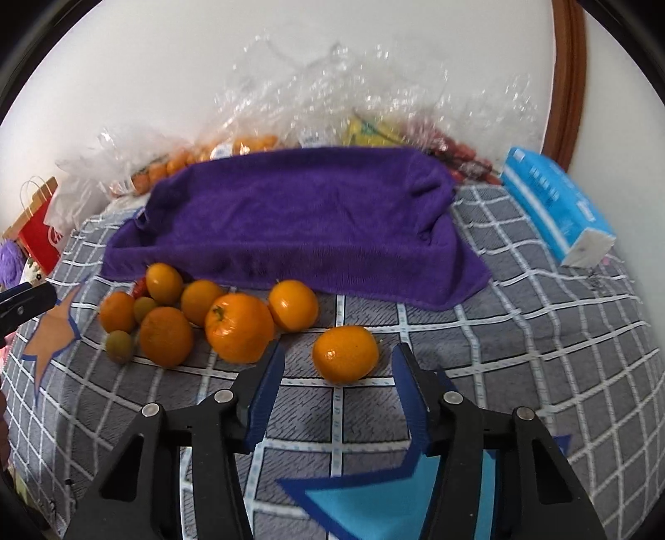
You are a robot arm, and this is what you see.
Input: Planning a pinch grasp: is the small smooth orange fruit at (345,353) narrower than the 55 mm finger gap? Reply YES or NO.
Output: YES
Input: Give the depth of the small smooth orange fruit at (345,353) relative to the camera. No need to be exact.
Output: 0.13 m
